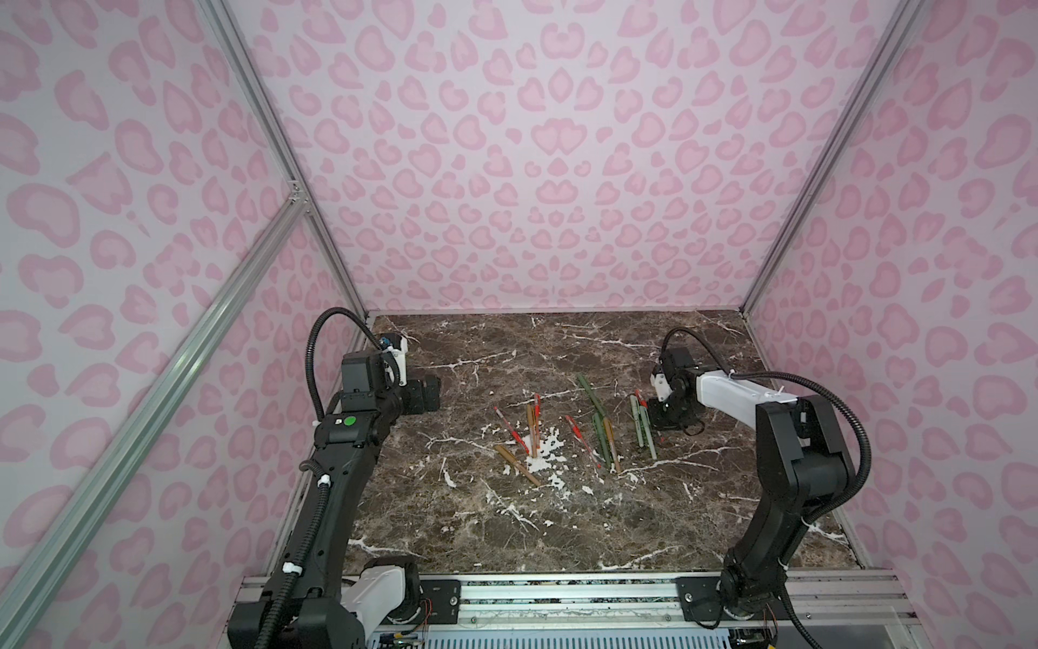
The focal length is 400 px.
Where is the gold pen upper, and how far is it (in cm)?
(531, 411), 100.4 cm
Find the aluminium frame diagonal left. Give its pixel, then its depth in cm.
(256, 257), 78.7 cm
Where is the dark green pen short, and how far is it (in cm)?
(598, 424), 97.4 cm
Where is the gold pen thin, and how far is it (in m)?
(607, 422), 0.986 m
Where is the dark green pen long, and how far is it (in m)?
(579, 375), 1.070 m
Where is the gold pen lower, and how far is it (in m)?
(507, 455), 0.932 m
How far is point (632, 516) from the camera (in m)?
0.850
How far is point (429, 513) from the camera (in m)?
0.859
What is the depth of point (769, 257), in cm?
111.0
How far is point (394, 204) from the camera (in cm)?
100.1
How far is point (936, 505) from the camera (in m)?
0.708
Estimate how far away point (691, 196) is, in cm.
99.4
